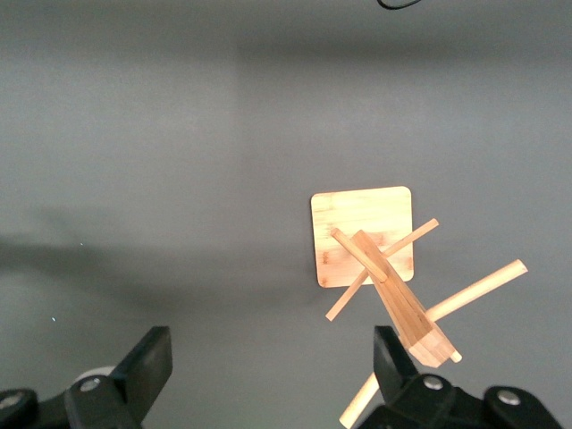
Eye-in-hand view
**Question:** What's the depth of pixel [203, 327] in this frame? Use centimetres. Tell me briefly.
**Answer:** 62.2 centimeters from the camera.

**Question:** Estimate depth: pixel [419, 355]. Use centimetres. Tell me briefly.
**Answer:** Depth: 24.6 centimeters.

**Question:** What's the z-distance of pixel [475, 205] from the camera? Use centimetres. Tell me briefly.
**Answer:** 56.9 centimeters, roughly.

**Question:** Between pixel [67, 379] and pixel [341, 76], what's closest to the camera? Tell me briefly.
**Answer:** Pixel [341, 76], it seems.

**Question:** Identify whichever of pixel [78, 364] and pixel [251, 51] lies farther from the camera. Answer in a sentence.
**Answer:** Pixel [78, 364] is the farther one.

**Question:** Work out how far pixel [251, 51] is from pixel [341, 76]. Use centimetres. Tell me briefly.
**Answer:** 14.7 centimeters or so.

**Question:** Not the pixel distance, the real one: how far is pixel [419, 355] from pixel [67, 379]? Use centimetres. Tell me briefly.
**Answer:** Around 68.5 centimeters, point to point.

